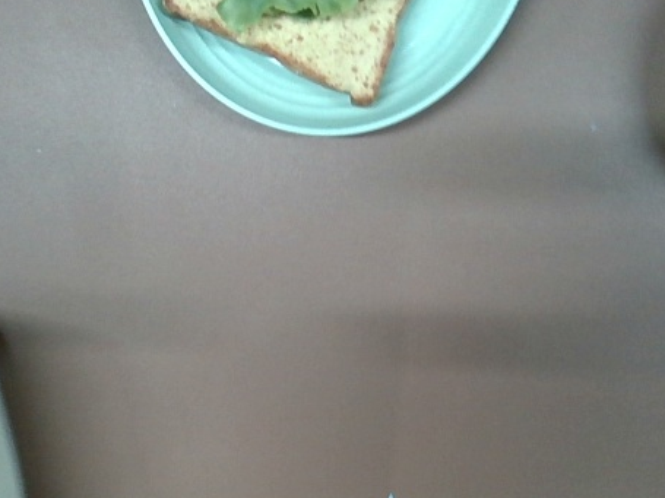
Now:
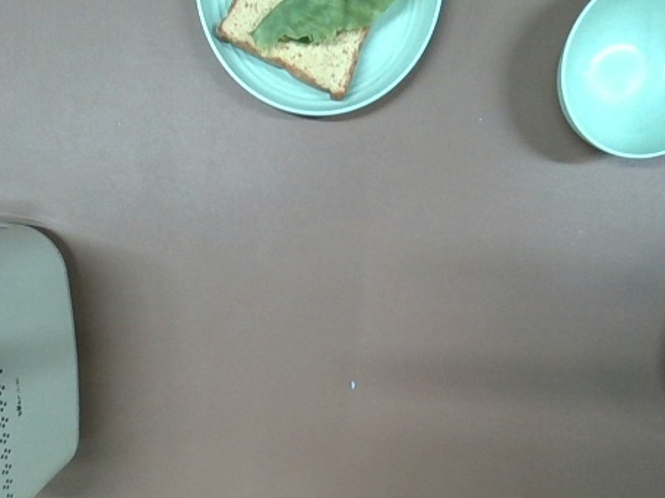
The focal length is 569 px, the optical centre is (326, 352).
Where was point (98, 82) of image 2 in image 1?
[2, 88]
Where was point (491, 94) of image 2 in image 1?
[614, 85]
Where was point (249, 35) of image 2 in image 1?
[215, 10]
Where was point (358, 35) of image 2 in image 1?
[395, 0]
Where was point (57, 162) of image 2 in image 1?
out of view
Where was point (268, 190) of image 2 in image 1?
[262, 242]
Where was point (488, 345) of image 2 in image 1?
[585, 452]
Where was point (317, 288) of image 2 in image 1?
[338, 376]
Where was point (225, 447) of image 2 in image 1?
out of view
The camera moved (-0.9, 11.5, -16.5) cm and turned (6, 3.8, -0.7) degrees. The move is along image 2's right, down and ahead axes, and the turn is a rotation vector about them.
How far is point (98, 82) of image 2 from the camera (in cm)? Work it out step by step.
Same point in image 1: (2, 88)
Lens distortion: small
Without the rotation = (2, 88) rotated by (-6, -3.8, 0.7) degrees = (-32, 144)
Disparity in x = -32 - 98 = -130 px
Pixels from centre = -32 - 326 = -358 px
Depth = (focal length × move right - pixels from centre × move ahead) / disparity = (569 × (-0.9) - (-358) × (-16.5)) / (-130) = (-512.1 - 5907) / (-130) = -6419.1 / (-130) = 49.4 cm
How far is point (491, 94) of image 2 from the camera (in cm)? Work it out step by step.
Same point in image 1: (614, 85)
Lens distortion: small
Without the rotation = (614, 85) rotated by (-6, -3.8, 0.7) degrees = (560, 164)
Disparity in y = 164 - 94 = 70 px
Pixels from centre = 164 - 352 = -188 px
Depth = (focal length × move down - pixels from centre × move ahead) / disparity = (569 × 11.5 - (-188) × (-16.5)) / 70 = (6543.5 - 3102) / 70 = 3441.5 / 70 = 49.2 cm
